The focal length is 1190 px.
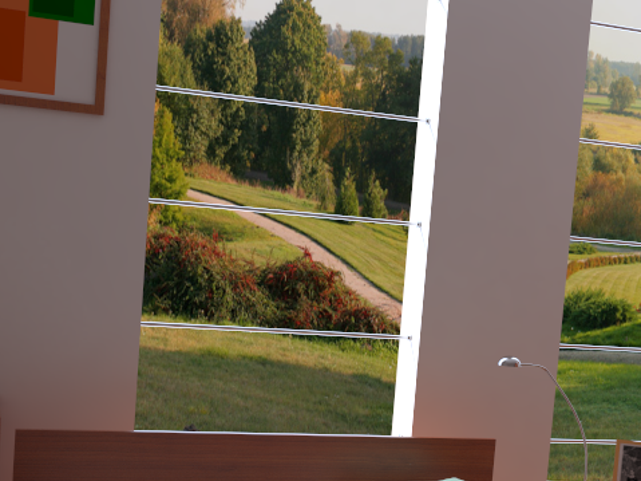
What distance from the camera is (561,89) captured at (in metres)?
3.94

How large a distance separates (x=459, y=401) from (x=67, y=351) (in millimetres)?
1261

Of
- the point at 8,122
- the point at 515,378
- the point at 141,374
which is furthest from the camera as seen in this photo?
the point at 141,374

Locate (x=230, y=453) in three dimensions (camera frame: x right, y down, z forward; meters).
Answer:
(-0.26, 0.61, 3.42)

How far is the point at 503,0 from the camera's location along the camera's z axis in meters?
3.87

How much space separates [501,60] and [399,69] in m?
2.08

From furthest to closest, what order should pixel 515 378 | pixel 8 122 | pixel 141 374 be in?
pixel 141 374
pixel 515 378
pixel 8 122

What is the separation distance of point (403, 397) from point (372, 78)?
7.79 feet

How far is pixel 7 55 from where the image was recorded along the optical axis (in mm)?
3464

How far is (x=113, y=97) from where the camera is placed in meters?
3.55

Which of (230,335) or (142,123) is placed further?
(230,335)

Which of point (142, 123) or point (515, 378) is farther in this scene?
point (515, 378)

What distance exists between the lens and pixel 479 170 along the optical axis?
12.7ft

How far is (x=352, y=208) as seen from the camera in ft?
19.4

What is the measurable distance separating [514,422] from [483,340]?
0.31 metres

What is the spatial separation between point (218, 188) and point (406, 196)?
3.05 ft

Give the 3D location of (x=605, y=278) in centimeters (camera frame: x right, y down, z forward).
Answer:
(146, 19, 601)

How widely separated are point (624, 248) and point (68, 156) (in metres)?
3.38

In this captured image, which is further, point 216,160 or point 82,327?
point 216,160

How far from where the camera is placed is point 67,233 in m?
3.53

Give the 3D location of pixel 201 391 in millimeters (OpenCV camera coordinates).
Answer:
(-574, 733, 5769)

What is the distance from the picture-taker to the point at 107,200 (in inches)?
140

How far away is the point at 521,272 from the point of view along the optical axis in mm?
3924
